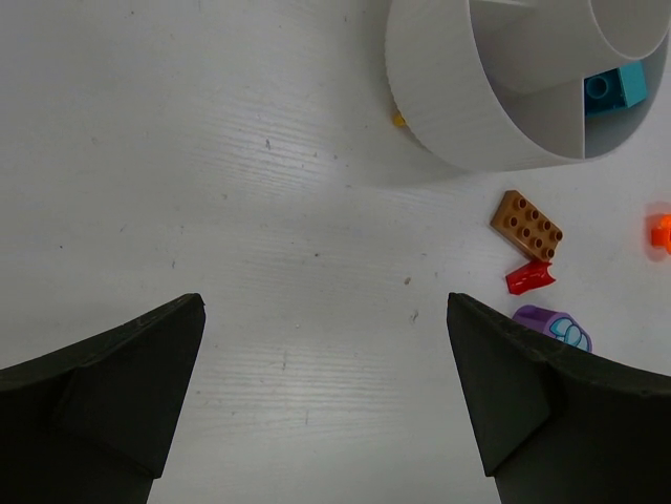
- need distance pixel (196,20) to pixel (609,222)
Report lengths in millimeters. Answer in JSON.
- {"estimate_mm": 369}
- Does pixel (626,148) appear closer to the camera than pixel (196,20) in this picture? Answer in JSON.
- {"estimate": false}
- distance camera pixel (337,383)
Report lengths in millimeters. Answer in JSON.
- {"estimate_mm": 274}
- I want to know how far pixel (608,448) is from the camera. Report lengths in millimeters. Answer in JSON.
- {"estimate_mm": 62}
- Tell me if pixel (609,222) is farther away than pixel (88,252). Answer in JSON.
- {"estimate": true}
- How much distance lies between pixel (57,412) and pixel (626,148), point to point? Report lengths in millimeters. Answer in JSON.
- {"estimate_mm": 450}
